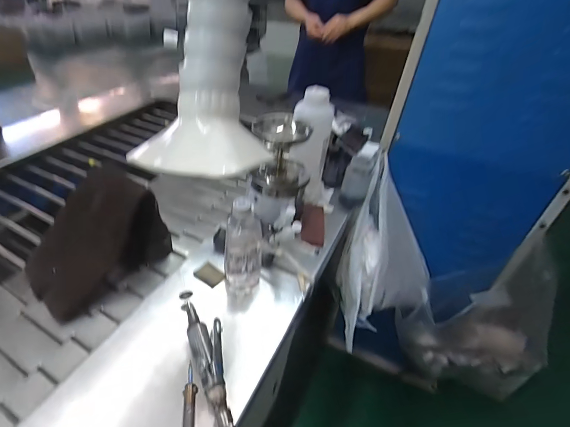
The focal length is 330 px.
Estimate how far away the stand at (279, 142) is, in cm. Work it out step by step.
Edge pixels: (281, 112), (281, 198)
Real size ≈ 19.0 cm
Apparent size = 198 - 112 = 86 px
Distance = focal length × real size / apparent size = 330 × 19.0 / 86 = 72.9 cm
